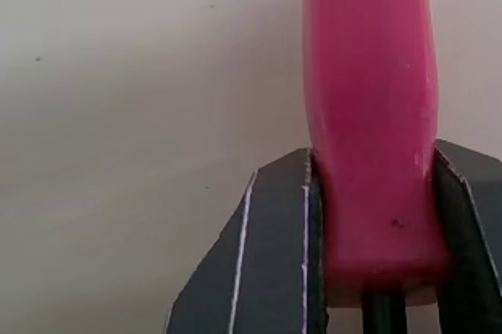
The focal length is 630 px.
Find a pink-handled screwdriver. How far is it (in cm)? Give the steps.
Pixel: (367, 31)
Opposite edges: (322, 174), (431, 165)
Size in the image = √((431 − 322)² + (174 − 165)²) = 109 px
Real size ≈ 1.5 cm
Depth = focal length × real size ÷ size in the image = 630 × 1.5 ÷ 109 = 8.7 cm
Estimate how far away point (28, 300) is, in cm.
9.3
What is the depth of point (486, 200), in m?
0.076
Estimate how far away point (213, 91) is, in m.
0.114
